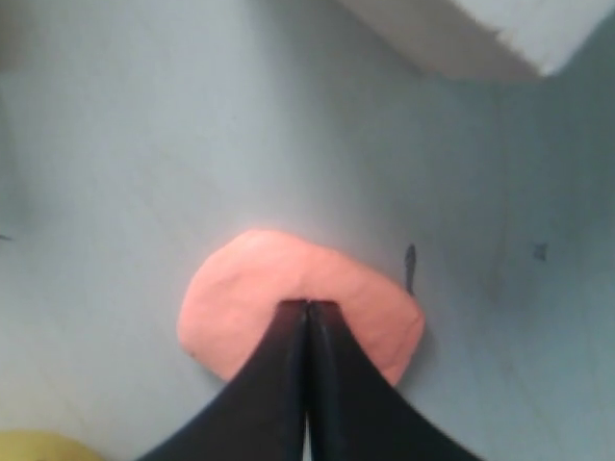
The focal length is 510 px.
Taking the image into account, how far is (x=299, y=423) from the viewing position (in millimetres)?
73

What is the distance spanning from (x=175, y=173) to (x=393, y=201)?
48 mm

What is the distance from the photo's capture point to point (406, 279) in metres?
0.118

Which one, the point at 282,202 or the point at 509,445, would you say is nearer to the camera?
the point at 282,202

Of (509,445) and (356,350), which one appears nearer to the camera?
(356,350)

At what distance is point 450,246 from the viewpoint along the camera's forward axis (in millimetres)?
116

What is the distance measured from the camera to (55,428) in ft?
0.420

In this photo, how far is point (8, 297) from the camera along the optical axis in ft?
0.384

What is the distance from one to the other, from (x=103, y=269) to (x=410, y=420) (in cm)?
7.5

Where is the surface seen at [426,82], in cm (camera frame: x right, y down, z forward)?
(2.4, -3.0, 10.4)

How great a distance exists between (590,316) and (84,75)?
12.4cm

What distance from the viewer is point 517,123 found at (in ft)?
0.354

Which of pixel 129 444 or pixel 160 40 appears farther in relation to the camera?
pixel 129 444

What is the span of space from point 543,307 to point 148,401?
96mm

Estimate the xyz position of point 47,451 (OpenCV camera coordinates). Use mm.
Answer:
(-61, 52, 125)

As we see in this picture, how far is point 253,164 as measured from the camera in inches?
4.30

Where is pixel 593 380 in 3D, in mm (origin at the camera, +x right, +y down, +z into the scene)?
(69, 36, 128)

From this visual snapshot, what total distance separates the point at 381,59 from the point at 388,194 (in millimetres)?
28

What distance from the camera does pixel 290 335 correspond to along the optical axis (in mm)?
98

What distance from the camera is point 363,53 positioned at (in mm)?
103

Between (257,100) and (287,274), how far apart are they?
0.037 m
